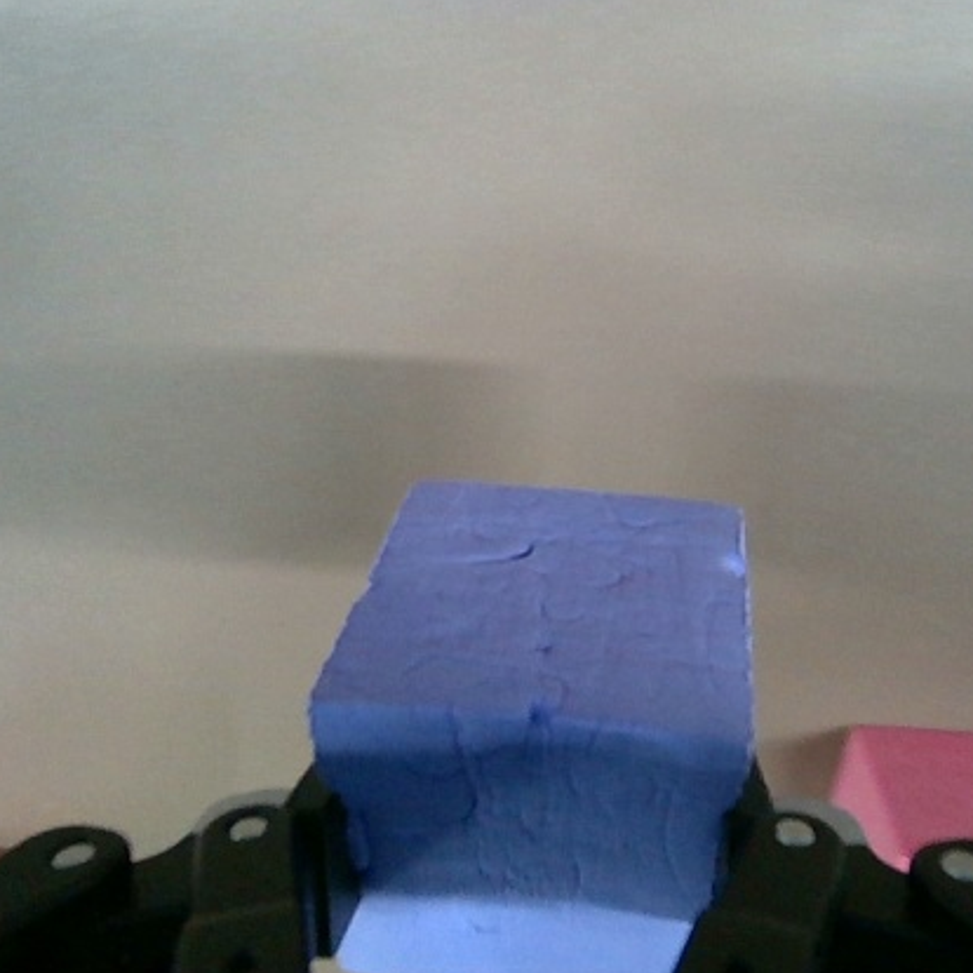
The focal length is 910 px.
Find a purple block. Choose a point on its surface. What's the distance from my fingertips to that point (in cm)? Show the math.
Where the fingertips would meet: pixel (544, 777), depth ≈ 16.4 cm
Purple block: pixel (534, 692), depth ≈ 12.5 cm
Forward = object depth − fingertip depth = 12.5 − 16.4 = -3.9 cm
Right of the fingertips ≈ 0.1 cm
Down from the fingertips ≈ -2.7 cm
Total distance = √(forward² + right² + down²) = √((-3.9)² + 0.1² + (-2.7)²) = 4.7 cm
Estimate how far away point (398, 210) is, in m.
0.253
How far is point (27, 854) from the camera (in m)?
0.105
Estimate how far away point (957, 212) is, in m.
0.257
